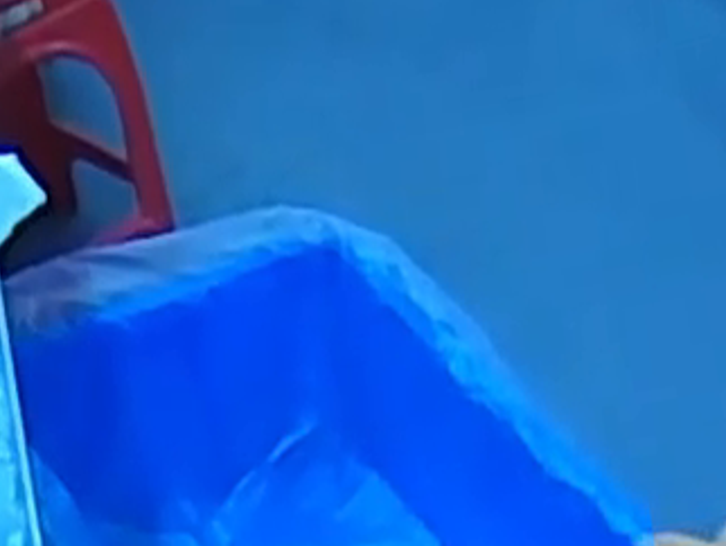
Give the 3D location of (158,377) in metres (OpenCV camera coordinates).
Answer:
(-0.183, 0.094, 1.527)

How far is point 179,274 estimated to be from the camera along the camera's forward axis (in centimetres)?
153.0

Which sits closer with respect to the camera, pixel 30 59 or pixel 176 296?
pixel 176 296

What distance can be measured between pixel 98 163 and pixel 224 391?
0.483 m

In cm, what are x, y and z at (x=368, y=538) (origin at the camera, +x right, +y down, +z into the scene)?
(0.4, 24.6, 161.2)

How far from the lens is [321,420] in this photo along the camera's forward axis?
1.604m

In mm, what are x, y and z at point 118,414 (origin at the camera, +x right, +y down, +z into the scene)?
(-219, 127, 1521)

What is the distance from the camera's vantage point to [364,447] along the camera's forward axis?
160.7 centimetres

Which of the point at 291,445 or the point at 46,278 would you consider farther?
the point at 291,445

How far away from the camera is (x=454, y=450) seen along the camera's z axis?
1557mm

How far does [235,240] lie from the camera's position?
1.574 metres

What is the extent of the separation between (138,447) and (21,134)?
47.2 cm

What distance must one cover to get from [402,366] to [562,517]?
0.233 metres

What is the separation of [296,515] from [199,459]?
0.345 ft

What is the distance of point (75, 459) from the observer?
1.520m

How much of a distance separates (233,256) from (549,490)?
0.355 m

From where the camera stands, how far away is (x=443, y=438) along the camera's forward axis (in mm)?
1589

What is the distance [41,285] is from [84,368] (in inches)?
3.86

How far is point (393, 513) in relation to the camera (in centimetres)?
161.5

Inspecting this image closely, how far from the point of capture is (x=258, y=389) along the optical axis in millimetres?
1587
